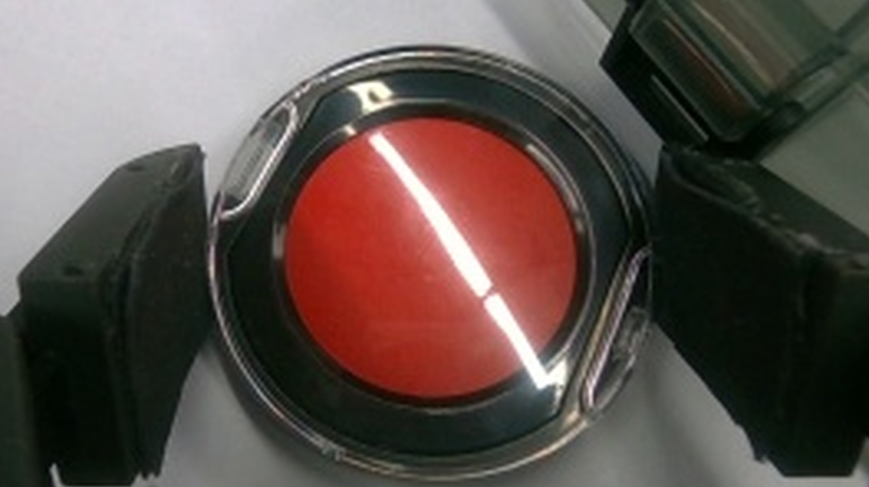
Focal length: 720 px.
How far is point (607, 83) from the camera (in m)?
0.113
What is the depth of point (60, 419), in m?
0.066
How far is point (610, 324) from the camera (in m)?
0.093
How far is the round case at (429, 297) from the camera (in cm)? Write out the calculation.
Real span ≈ 5.9 cm
Opposite edges: (429, 47), (429, 475)
Span in the image = 475 − 47 = 428 px
Depth = focal length × real span ÷ span in the image = 720 × 5.9 ÷ 428 = 9.9 cm
